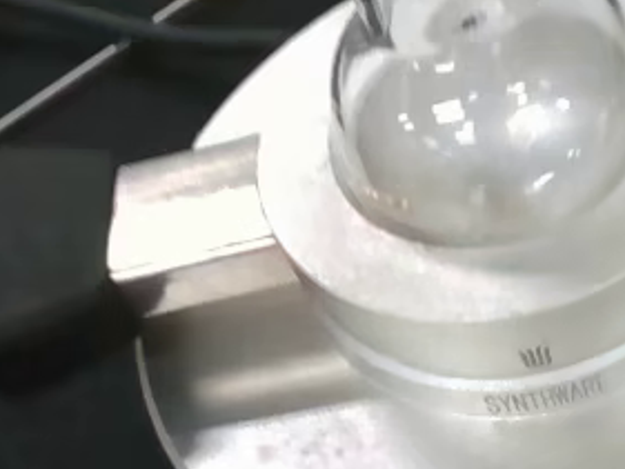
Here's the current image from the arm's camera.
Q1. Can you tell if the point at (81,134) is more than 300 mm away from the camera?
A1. Yes

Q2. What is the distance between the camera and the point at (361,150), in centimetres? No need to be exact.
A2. 21 cm or so.

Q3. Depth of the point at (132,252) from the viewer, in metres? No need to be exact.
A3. Approximately 0.22 m.

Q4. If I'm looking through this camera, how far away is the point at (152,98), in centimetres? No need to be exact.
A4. Approximately 42 cm.

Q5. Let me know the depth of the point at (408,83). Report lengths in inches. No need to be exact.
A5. Depth: 8 in.

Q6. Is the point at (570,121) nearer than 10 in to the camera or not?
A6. Yes

